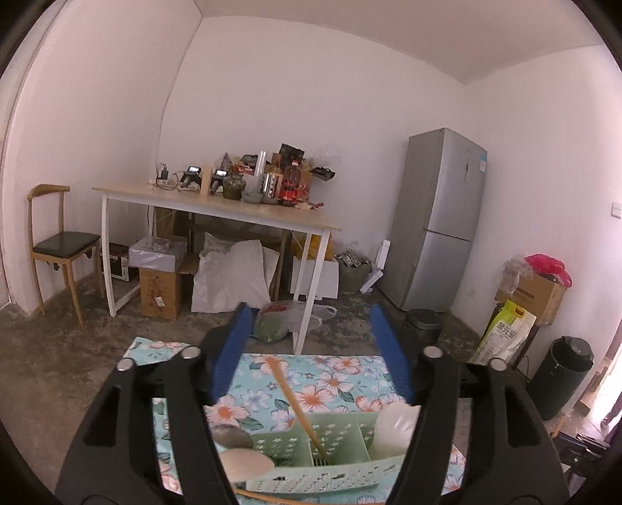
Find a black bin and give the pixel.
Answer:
(564, 377)

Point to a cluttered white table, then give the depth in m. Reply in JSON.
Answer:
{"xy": [218, 210], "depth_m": 0.901}

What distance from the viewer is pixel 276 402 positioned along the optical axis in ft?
1.06

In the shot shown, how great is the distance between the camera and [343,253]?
2.10 metres

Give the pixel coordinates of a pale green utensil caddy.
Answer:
(327,462)

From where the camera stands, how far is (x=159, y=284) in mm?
1091

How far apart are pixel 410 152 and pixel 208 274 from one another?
2063 mm

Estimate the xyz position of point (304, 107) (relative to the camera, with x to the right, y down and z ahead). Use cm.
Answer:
(-7.5, -131.5, 197.4)

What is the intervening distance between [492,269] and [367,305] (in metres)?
1.18

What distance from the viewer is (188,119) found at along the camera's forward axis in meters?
1.86

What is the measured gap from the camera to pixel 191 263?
1256mm

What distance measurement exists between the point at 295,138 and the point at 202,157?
0.89m

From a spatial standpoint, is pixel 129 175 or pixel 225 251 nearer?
pixel 225 251

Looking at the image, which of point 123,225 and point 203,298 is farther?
point 123,225

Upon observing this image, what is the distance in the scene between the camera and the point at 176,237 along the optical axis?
4.436ft

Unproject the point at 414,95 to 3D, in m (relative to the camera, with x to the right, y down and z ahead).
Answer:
(1.115, -1.654, 2.051)

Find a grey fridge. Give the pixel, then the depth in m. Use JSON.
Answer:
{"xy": [439, 222], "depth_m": 1.750}

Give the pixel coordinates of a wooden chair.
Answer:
(58, 245)

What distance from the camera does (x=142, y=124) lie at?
60.43 inches

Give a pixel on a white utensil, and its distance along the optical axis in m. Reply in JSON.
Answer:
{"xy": [393, 427], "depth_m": 0.182}

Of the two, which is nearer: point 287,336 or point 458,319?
point 287,336

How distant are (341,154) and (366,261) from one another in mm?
1023

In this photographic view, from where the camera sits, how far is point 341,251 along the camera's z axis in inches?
83.67
